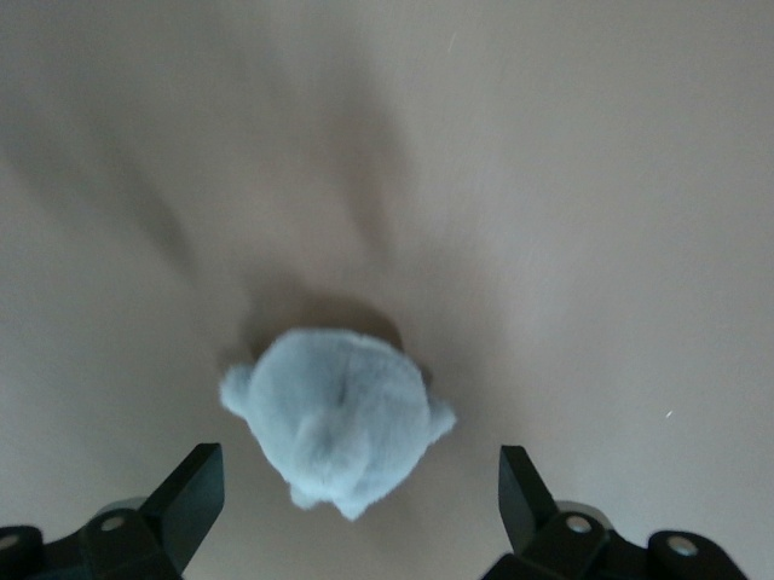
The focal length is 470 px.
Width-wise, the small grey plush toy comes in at 3.2 inches.
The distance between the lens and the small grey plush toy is 8.2 inches.
